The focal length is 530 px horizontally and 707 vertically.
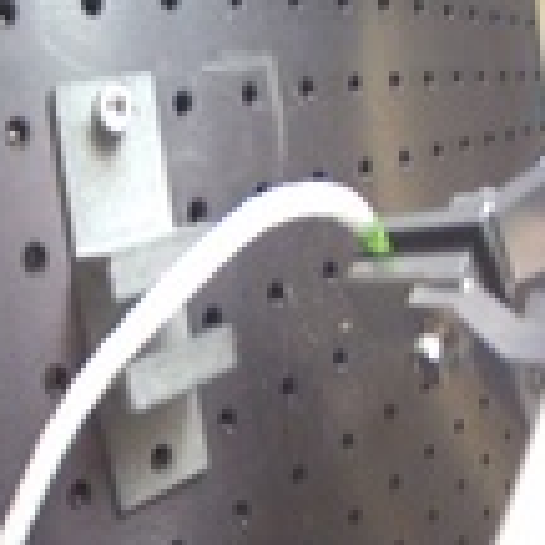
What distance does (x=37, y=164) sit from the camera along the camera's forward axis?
12.6 centimetres

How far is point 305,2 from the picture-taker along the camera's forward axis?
0.181 m

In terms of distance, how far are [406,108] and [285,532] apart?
13.7 centimetres

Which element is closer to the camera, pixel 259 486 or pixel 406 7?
pixel 259 486

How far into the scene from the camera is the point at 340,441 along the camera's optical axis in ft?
0.639

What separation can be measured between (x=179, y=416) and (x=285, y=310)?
4.7 centimetres

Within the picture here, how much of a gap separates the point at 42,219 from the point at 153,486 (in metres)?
0.064

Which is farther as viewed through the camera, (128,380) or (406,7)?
(406,7)

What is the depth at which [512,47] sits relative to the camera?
0.927 ft

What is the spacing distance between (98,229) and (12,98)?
35 mm

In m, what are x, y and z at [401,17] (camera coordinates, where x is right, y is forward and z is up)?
(0.056, 0.215, 0.083)

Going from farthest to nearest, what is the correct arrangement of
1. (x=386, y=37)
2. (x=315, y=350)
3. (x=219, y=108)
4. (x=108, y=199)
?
(x=386, y=37), (x=315, y=350), (x=219, y=108), (x=108, y=199)

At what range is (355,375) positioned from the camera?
19.9 cm

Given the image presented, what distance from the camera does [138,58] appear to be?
0.469 feet

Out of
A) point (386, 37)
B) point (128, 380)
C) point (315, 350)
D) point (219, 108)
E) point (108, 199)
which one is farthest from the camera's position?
point (386, 37)

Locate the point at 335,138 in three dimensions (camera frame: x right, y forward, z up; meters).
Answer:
(0.023, 0.191, 0.037)

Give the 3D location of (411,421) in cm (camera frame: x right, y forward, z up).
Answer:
(6.0, 22.1, -4.8)

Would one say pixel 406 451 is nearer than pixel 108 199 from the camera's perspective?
No

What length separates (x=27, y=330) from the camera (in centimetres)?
12.5

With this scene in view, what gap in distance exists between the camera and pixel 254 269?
0.555ft

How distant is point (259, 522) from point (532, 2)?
0.295m

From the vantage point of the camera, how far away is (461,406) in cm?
24.7

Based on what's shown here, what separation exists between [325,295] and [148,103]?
8.2cm
